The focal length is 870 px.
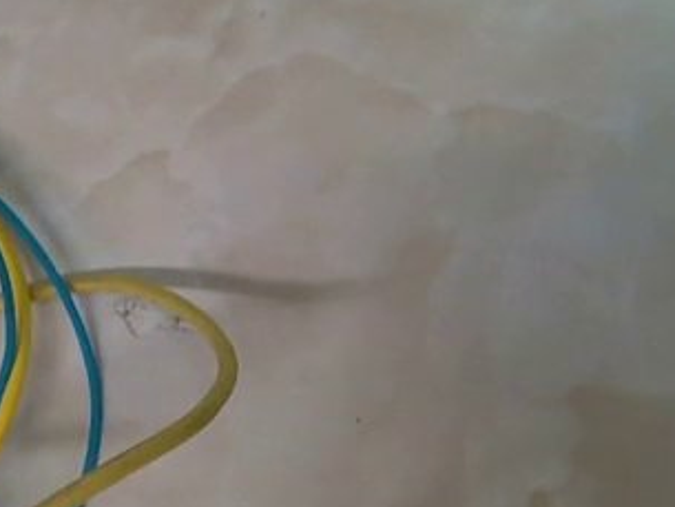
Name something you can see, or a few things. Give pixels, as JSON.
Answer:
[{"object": "yellow strand", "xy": [98, 474]}]

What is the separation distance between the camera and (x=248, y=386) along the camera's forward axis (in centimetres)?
15.2

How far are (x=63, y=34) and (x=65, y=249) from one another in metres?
0.042

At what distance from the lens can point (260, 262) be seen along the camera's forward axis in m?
0.154

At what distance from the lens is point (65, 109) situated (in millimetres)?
165

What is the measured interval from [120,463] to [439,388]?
57 mm

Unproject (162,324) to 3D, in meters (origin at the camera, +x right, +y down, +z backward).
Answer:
(-0.032, 0.013, -0.156)

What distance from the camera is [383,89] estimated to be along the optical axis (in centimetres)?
15.2

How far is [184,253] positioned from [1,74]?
5.4 cm

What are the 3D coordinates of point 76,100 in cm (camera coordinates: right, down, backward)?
(-5.0, -2.9, -16.4)

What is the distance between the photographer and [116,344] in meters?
0.158

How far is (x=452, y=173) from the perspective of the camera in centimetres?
14.8

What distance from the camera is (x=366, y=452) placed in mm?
146

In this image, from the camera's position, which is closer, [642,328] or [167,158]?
[642,328]

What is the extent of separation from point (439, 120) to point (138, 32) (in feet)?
0.196

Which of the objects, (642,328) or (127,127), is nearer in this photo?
(642,328)

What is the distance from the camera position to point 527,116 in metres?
0.146
